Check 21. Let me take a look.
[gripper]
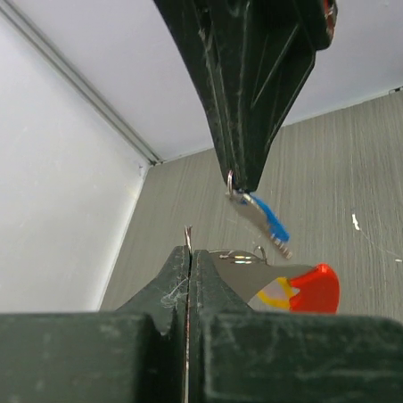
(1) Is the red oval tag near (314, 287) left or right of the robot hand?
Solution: right
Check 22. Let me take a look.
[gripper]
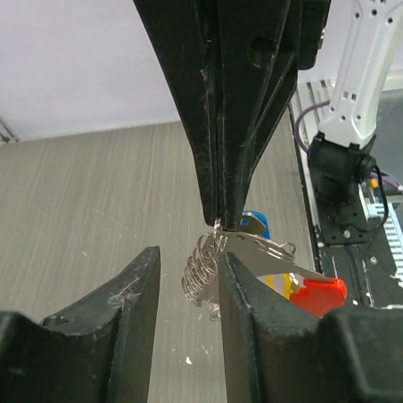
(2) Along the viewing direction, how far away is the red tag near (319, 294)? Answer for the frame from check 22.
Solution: 18.7 cm
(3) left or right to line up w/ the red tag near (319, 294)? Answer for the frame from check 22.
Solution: right
